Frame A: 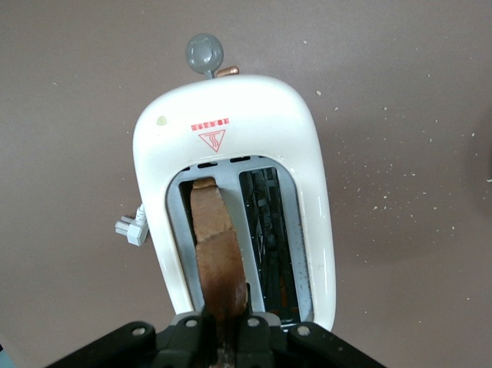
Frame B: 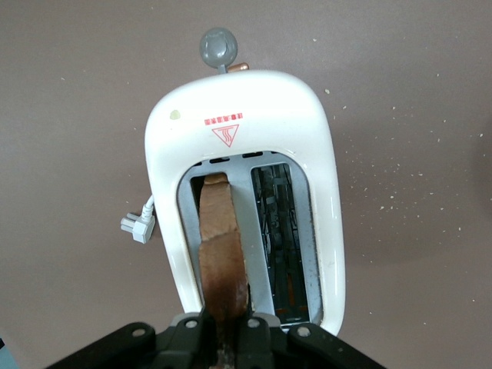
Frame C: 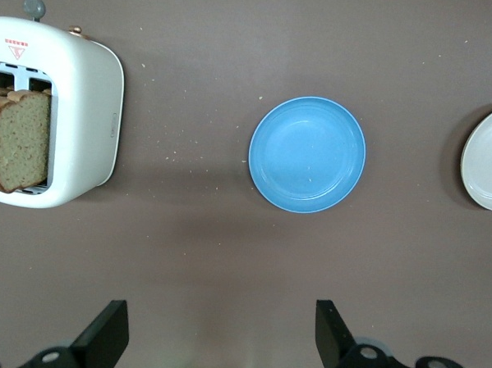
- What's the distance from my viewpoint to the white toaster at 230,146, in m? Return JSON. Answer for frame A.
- {"answer_m": 0.190}
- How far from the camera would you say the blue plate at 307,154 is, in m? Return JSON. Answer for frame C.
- {"answer_m": 0.551}
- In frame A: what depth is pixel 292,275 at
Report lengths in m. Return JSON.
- {"answer_m": 0.219}
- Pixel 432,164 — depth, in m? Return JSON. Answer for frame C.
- {"answer_m": 0.574}
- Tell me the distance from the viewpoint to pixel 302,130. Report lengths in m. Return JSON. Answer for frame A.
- {"answer_m": 0.186}
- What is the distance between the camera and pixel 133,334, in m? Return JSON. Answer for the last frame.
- {"answer_m": 0.633}
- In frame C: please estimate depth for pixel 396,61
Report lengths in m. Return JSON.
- {"answer_m": 0.529}
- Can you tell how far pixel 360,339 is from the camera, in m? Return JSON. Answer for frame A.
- {"answer_m": 0.416}
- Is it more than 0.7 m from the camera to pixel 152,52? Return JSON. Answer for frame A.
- {"answer": false}
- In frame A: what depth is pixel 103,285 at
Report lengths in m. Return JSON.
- {"answer_m": 0.415}
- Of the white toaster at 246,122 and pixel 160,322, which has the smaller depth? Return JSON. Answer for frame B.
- {"answer": "white toaster at 246,122"}
